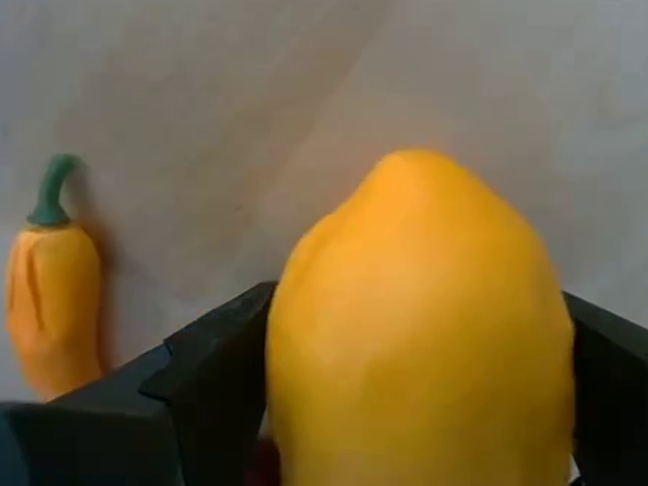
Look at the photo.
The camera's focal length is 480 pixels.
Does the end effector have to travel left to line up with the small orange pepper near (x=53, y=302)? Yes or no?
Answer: yes
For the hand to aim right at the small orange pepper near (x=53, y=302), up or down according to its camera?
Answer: up
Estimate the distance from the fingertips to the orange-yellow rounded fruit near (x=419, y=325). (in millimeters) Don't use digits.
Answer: forty-three millimetres
